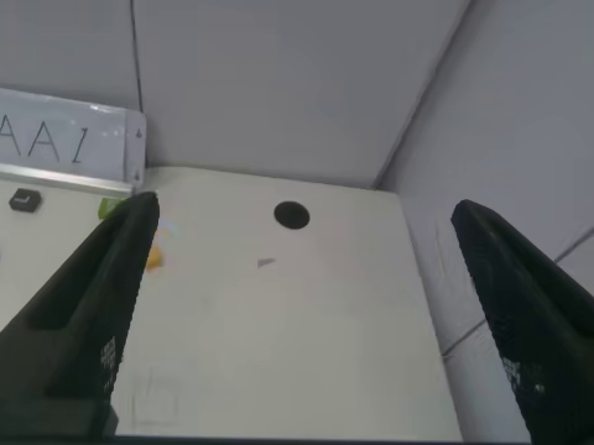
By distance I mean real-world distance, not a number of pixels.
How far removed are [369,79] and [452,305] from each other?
1.119 feet

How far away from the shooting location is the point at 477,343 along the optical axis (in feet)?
1.69

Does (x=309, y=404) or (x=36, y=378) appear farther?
(x=309, y=404)

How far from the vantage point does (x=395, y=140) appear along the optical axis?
26.64 inches

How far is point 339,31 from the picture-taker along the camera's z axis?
525 millimetres

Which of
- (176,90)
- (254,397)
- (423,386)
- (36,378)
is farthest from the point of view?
(176,90)

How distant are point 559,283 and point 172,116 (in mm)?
591

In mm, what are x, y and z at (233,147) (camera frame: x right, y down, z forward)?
(-104, -122, 653)

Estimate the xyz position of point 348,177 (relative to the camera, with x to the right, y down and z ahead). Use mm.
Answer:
(91, -80, 727)

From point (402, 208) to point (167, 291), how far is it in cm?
42.6

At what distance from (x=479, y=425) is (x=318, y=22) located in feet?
1.77

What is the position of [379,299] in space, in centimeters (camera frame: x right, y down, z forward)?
(11.9, 11.2, 58.9)

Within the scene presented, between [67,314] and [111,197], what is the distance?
570 mm

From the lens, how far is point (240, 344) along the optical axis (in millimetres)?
500

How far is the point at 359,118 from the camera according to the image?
0.63m

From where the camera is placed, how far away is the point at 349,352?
0.53 meters

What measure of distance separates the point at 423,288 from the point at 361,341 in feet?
0.48

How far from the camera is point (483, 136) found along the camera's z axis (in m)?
0.53

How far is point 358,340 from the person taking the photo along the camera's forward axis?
53.9cm

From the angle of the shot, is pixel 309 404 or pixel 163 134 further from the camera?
pixel 163 134

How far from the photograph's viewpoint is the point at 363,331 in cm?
54.9

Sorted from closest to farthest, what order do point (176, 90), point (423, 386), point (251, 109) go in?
point (423, 386), point (176, 90), point (251, 109)
